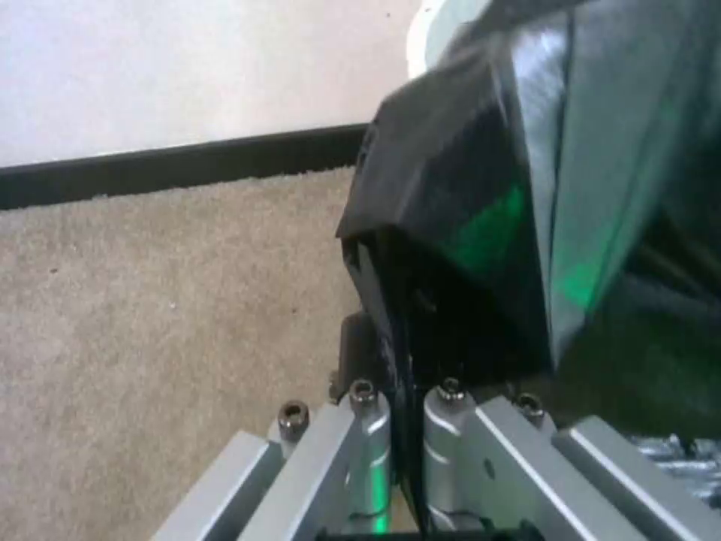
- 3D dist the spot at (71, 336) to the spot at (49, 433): 91 millimetres.
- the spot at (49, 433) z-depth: 379 millimetres.
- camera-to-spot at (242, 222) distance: 527 millimetres.
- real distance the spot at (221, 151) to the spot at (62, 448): 331 millimetres.
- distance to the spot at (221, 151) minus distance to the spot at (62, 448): 168 millimetres.
